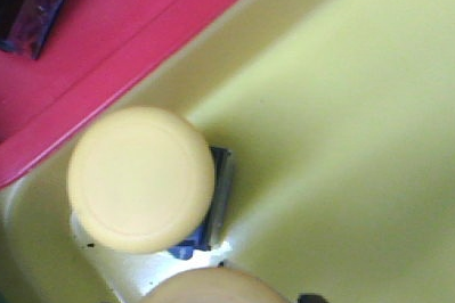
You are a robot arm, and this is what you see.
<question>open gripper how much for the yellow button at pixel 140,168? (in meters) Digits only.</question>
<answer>0.038</answer>
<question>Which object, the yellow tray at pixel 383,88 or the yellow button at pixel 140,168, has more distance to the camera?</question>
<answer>yellow tray</answer>
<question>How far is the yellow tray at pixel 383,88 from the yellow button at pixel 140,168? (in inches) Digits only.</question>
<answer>4.5</answer>
